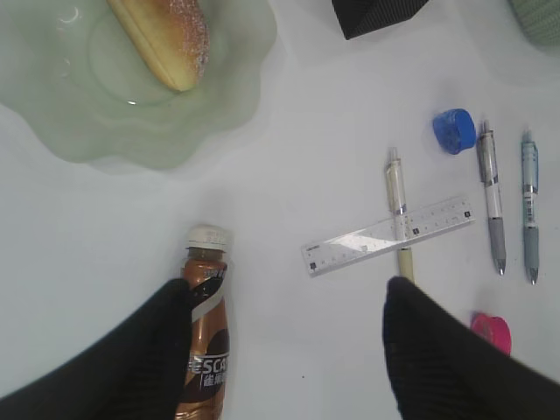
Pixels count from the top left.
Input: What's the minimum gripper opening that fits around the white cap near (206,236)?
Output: 1.9 centimetres
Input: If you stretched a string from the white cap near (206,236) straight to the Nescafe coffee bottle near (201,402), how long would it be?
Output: 12.2 centimetres
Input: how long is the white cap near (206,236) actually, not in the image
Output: 3.0 centimetres
